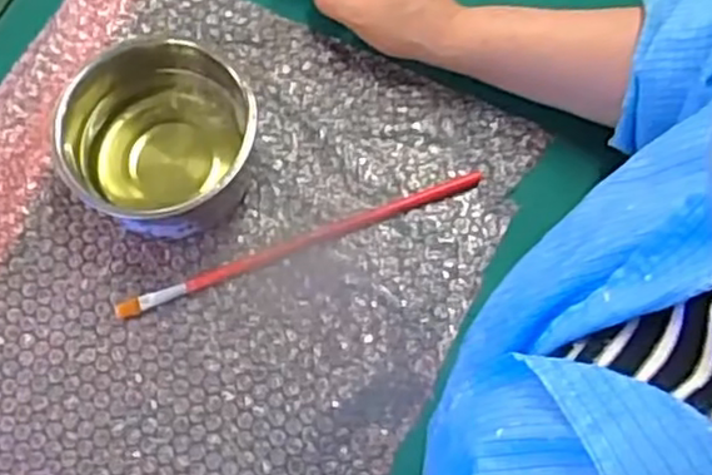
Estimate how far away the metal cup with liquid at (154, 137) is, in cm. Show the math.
Edge pixels: (52, 135), (256, 135)
Physical size parallel to the image plane ≈ 13.2 cm
Size in the image = 256 - 52 = 204 px
Focal length ≈ 820 px
Depth = focal length × physical size / size in the image = 820 × 13.2 / 204 = 53.1 cm
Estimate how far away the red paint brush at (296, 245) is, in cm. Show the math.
Edge pixels: (114, 314), (483, 175)
Physical size parallel to the image plane ≈ 25.8 cm
Size in the image = √((483 - 114)² + (314 - 175)²) = 394 px
Depth = focal length × physical size / size in the image = 820 × 25.8 / 394 = 53.7 cm
